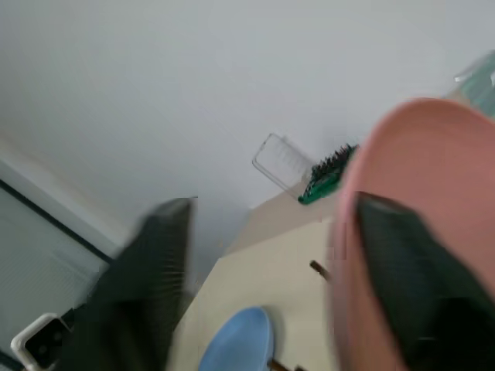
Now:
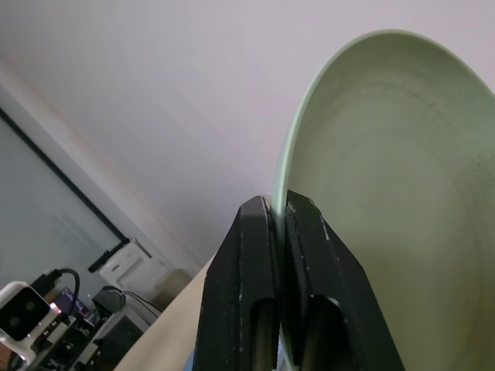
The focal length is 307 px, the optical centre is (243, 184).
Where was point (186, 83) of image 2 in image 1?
[152, 119]
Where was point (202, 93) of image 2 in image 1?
[169, 125]
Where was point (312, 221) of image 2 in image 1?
on the gripper
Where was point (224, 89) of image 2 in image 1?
[188, 119]
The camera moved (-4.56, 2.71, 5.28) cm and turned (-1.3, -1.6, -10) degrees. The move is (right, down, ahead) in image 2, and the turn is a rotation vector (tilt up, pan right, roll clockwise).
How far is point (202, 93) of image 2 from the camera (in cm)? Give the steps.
In image 1: (169, 125)
Lens distortion: small
Corrected for the turn = (169, 125) rotated by (1.3, 1.6, 10) degrees = (190, 107)
Disparity in y = 107 - 93 = 14 px
Pixels from centre = 107 - 184 = -77 px
Depth = (focal length * move down - pixels from centre * move ahead) / disparity = (307 * 2.71 - (-77) * 5.28) / 14 = (831.97 - (-406.56)) / 14 = 1238.53 / 14 = 88.5 cm
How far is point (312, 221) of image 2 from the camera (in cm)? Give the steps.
In image 1: it moves with the camera, so can't triangulate
Estimated depth ~ 7.3 cm
